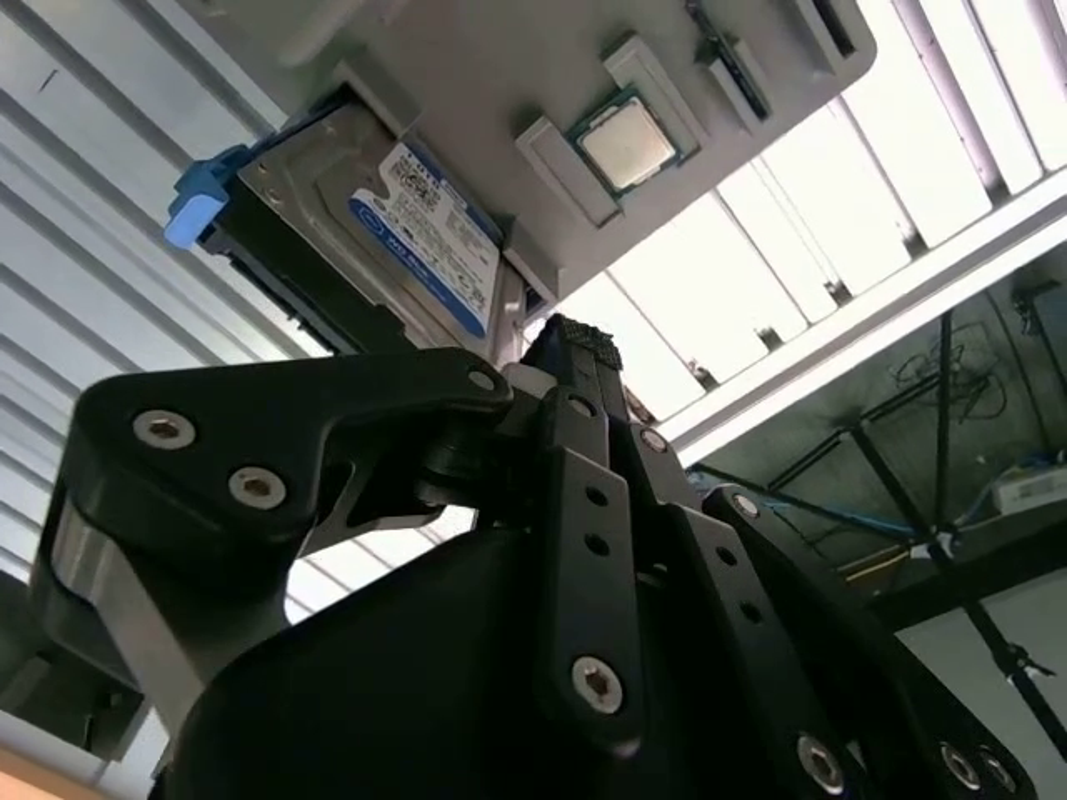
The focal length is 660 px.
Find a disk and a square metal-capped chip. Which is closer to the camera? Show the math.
Disk: pixel (402, 234), depth ≈ 21.2 cm
Square metal-capped chip: pixel (626, 147), depth ≈ 28.1 cm
Compare the depths: 21.2 < 28.1
Answer: disk
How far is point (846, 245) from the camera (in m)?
0.321
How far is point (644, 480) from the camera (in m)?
0.114
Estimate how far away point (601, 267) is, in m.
0.322
